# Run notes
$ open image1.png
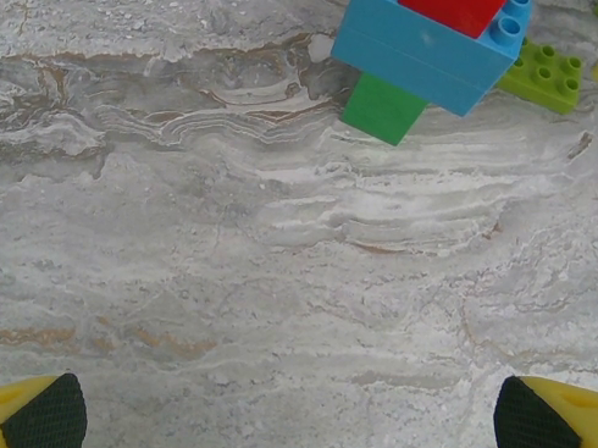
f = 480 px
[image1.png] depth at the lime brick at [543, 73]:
264 mm
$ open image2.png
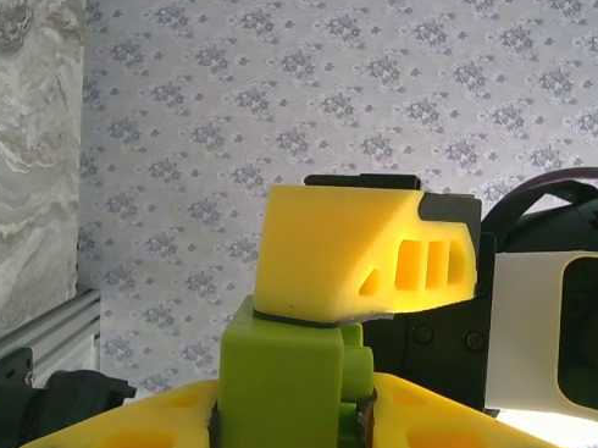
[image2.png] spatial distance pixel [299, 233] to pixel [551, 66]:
777 mm
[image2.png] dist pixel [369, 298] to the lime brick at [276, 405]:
26 mm
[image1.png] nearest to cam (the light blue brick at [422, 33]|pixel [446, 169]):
the light blue brick at [422, 33]
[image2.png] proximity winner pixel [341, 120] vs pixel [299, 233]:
pixel [299, 233]
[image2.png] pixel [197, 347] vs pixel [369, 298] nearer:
pixel [369, 298]
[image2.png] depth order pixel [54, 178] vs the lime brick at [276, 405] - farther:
pixel [54, 178]
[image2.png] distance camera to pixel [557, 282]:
140 mm
